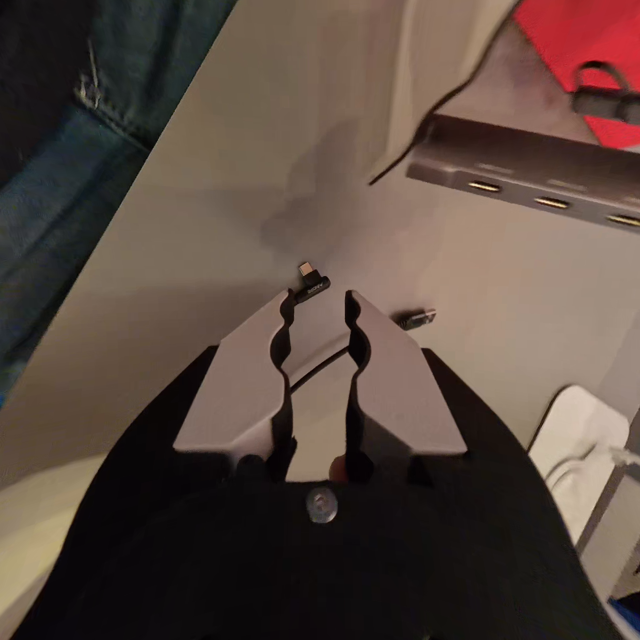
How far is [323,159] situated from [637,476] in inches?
22.87

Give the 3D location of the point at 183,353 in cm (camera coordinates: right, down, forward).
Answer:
(-8.3, 2.0, 16.3)

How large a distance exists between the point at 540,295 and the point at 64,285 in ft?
1.287

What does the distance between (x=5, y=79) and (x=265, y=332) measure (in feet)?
0.591

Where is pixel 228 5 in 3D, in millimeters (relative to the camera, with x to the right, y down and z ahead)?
(-61, -209, 179)

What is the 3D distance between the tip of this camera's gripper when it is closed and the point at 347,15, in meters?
0.173

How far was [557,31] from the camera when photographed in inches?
7.55

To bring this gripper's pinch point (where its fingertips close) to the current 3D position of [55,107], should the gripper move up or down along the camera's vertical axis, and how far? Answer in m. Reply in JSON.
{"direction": "up", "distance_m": 0.102}

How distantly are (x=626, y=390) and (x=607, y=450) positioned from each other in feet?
0.264

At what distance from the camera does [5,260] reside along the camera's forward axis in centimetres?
16.3

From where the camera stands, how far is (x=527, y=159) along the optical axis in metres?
0.076

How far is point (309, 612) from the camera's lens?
38 millimetres

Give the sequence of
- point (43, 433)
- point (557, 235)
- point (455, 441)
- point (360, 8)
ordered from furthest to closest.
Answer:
point (557, 235)
point (360, 8)
point (43, 433)
point (455, 441)

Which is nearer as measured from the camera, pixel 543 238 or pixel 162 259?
pixel 162 259

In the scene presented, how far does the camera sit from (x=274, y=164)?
0.164m

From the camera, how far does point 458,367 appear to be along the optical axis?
237 mm

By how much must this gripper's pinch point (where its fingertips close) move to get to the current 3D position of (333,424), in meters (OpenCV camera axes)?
(0.010, 0.094, 0.053)

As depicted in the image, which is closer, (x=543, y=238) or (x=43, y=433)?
(x=43, y=433)

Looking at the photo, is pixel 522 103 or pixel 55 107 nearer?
pixel 55 107

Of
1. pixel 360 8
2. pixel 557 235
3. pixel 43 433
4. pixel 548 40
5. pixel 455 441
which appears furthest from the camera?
pixel 557 235

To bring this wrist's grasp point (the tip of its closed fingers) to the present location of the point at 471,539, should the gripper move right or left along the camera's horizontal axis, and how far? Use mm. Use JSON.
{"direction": "right", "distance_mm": 25}

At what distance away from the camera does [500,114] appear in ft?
0.694

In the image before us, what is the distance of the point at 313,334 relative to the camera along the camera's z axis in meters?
0.189

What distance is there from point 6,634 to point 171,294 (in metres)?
0.217

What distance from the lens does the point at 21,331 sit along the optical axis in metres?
0.179

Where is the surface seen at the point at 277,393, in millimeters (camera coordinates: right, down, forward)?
(-12, 21, 76)

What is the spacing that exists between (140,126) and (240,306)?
0.143 meters
